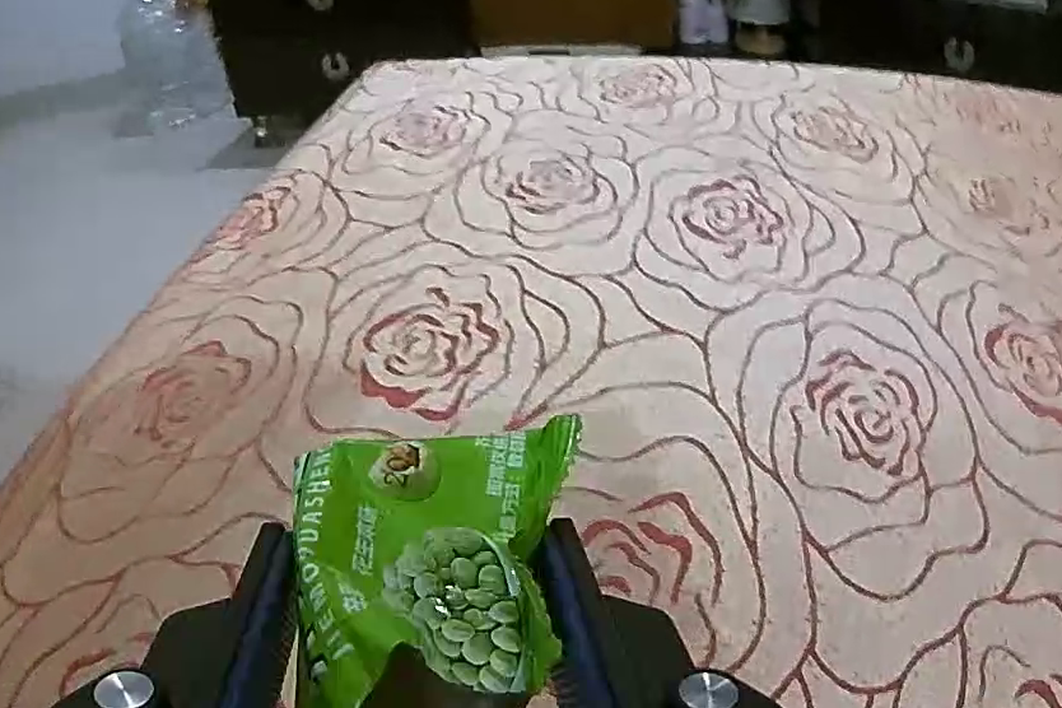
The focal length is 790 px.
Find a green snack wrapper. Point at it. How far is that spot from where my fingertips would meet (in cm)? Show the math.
Where the fingertips would meet: pixel (423, 574), depth ≈ 12.9 cm
Green snack wrapper: pixel (427, 636), depth ≈ 9.6 cm
Forward = object depth - fingertip depth = 9.6 - 12.9 = -3.3 cm
Right of the fingertips ≈ 0.0 cm
Down from the fingertips ≈ -0.1 cm
Distance = sqrt(forward^2 + right^2 + down^2) = sqrt((-3.3)^2 + 0.0^2 + (-0.1)^2) = 3.3 cm
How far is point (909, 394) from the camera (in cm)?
24.9
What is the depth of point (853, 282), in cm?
30.6
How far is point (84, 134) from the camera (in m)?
1.967
